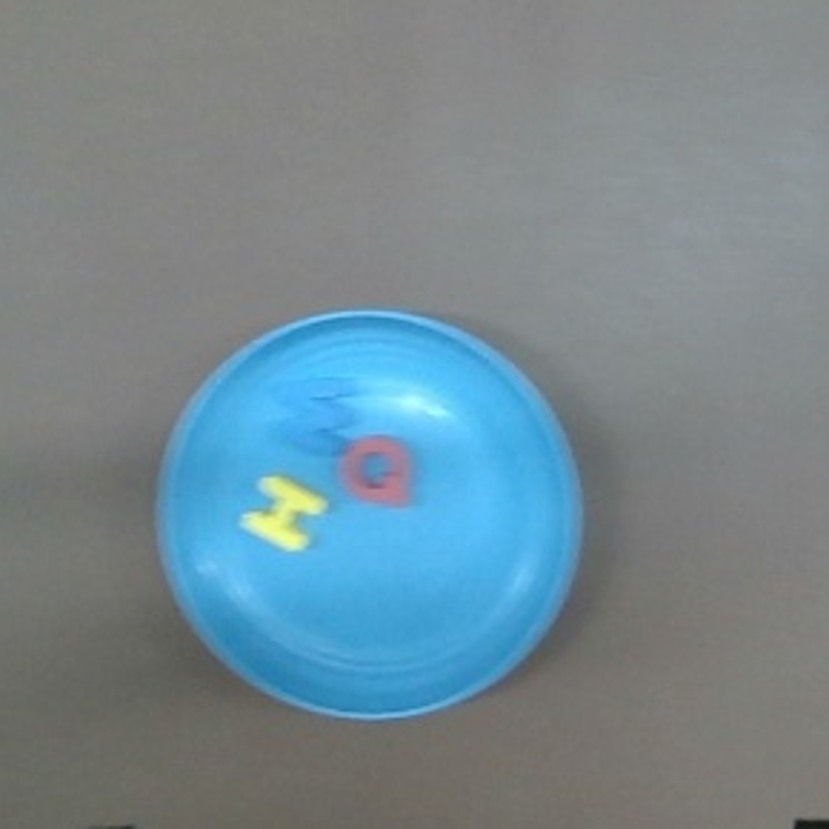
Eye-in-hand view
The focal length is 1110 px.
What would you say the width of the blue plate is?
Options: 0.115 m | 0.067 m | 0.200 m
0.200 m
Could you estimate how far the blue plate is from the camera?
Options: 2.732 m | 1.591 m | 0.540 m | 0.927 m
0.540 m
